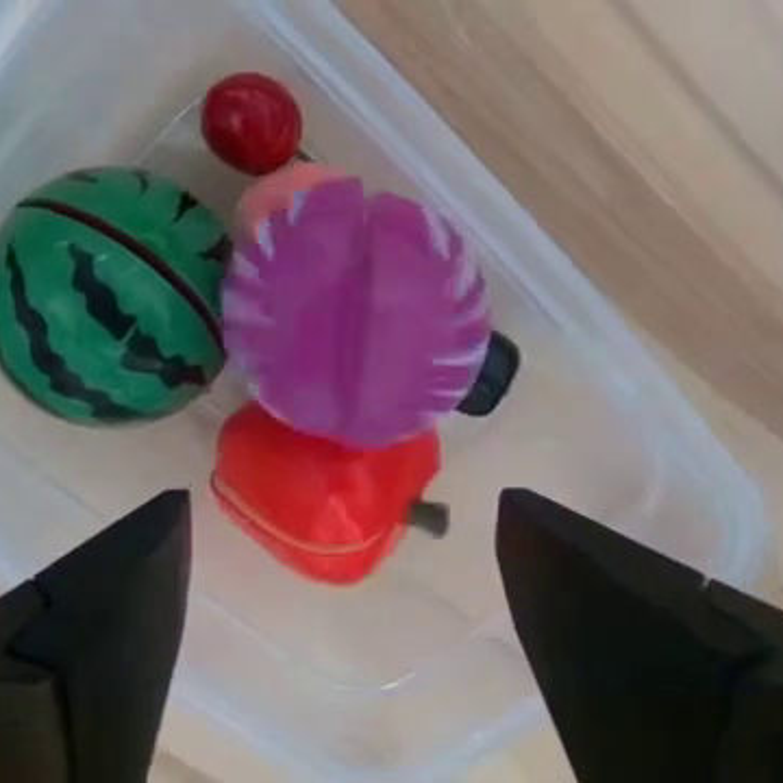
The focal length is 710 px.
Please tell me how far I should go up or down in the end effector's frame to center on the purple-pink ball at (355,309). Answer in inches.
0.9 inches up
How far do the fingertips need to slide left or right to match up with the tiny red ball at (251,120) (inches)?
0.8 inches to the left
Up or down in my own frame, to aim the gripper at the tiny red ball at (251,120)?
up
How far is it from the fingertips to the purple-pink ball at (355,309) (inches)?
approx. 1.7 inches
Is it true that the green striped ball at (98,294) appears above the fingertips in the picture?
yes
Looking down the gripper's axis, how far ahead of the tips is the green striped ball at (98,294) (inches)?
approx. 1.8 inches
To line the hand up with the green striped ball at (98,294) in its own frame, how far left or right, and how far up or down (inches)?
2.0 inches to the left, then 1.0 inches up
